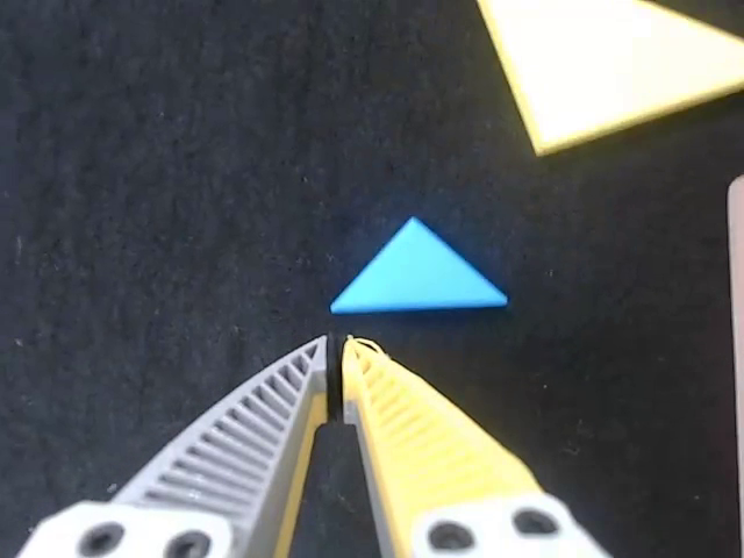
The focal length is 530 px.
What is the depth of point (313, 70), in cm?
16.3
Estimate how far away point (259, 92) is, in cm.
16.4
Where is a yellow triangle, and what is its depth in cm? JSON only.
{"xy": [605, 59], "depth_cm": 15.4}
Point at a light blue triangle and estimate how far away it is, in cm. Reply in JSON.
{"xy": [419, 273], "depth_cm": 14.5}
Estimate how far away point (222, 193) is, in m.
0.16
